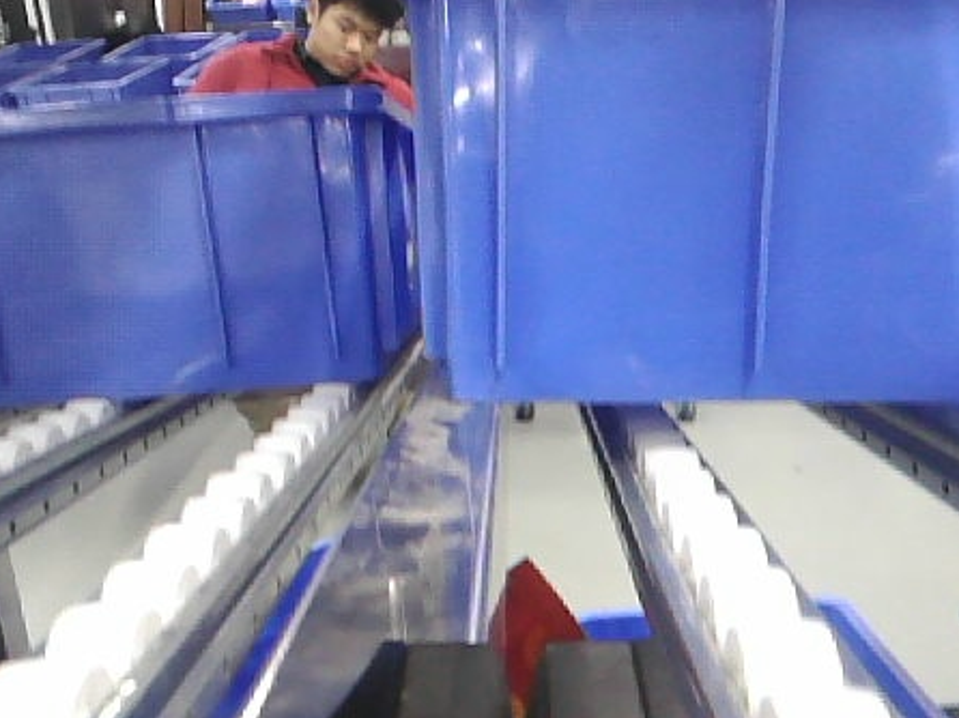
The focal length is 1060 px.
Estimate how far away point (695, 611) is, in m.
0.30
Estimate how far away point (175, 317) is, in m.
0.63
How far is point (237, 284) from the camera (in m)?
0.63
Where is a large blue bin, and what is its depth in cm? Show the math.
Pixel: (158, 246)
Edges: (116, 106), (139, 396)
Span in pixels = sqrt((139 - 116)^2 + (396 - 106)^2) = 291 px
Physical span ≈ 16.9 cm
Depth = focal length * physical span / span in pixels = 1060 * 16.9 / 291 = 61.6 cm
